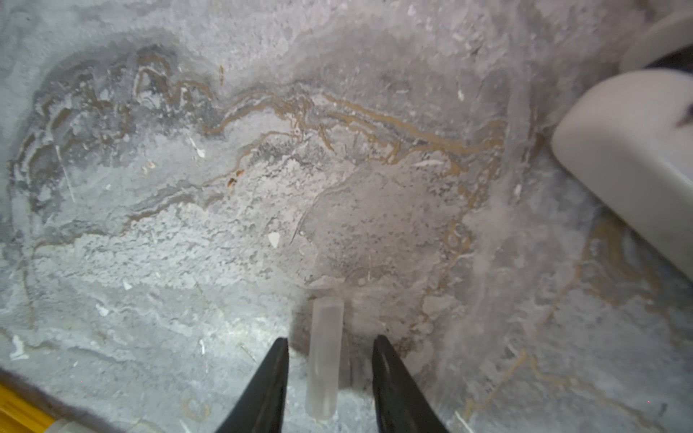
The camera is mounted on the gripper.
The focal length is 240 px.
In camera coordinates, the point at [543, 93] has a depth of 8.4 centimeters.
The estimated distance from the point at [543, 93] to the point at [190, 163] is 14.0 centimeters.
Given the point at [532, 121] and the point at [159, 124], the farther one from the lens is the point at [159, 124].
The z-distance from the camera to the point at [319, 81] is 9.6 centimeters.
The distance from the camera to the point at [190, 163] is 10.7 centimeters.
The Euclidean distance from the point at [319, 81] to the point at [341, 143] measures 2.4 centimeters.
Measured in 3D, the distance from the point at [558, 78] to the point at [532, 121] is 1.5 centimeters.
